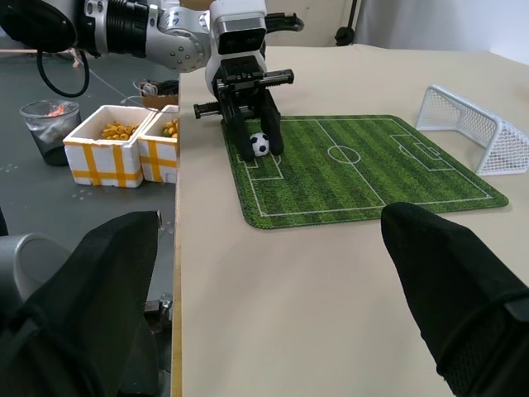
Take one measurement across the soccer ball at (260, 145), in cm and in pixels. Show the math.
Actual size ≈ 2.1 cm
Endpoints: (258, 133), (263, 155)
Size in the image = sqrt((263 - 258)^2 + (155 - 133)^2) = 23 px
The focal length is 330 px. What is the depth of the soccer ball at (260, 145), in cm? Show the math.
Distance from the camera = focal length * actual size / size in the image = 330 * 2.1 / 23 = 30.1 cm
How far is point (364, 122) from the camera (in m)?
0.40
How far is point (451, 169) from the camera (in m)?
0.32
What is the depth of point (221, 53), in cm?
30.9
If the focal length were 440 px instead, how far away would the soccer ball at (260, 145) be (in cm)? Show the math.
Distance from the camera = focal length * actual size / size in the image = 440 * 2.1 / 23 = 40.2 cm
